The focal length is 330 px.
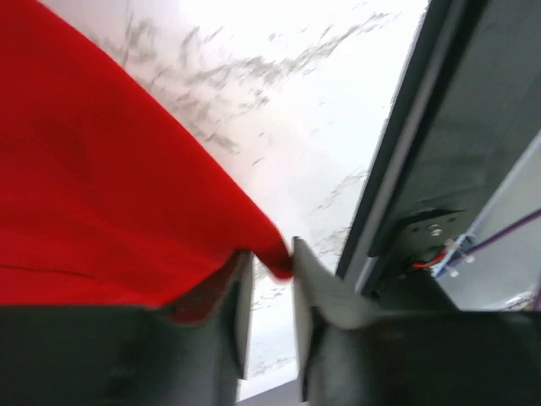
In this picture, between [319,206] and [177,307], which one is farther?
[319,206]

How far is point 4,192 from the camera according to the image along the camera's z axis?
0.441 ft

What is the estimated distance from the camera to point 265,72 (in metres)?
0.146

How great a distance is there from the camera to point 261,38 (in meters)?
0.136

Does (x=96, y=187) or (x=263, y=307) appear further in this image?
(x=263, y=307)

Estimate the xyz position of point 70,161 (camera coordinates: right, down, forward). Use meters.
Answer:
(-0.085, -0.018, 0.136)

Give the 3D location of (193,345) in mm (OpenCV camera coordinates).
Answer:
(-15, 27, 62)

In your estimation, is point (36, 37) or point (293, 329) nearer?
point (36, 37)

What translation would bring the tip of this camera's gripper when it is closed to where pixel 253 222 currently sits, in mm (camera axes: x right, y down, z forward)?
(-9, -10, 4)

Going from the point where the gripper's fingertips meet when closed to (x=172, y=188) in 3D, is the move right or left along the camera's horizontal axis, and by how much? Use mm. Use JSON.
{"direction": "left", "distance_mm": 46}

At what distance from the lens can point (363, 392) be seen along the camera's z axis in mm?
60

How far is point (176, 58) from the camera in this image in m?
0.129

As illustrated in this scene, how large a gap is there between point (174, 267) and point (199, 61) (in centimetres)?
11.3

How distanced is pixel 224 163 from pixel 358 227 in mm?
140

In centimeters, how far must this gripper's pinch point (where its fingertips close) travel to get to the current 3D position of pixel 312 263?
3.3

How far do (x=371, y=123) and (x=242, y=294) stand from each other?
0.127 m

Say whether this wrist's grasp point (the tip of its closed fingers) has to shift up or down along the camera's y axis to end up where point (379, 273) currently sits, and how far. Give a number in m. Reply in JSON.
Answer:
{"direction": "down", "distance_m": 0.049}

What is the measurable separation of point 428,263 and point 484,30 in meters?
0.225

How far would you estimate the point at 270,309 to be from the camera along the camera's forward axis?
0.314 m

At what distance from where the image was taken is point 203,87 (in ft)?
0.463

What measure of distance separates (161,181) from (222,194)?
0.028 m

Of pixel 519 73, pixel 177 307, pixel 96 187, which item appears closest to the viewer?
pixel 177 307

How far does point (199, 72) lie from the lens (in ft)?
0.445

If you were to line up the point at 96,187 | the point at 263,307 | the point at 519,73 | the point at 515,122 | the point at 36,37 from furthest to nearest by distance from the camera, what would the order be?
the point at 263,307
the point at 515,122
the point at 519,73
the point at 96,187
the point at 36,37

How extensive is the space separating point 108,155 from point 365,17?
0.126 m

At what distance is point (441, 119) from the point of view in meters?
0.209

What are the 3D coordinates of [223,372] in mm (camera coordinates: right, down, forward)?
(-15, 49, 97)
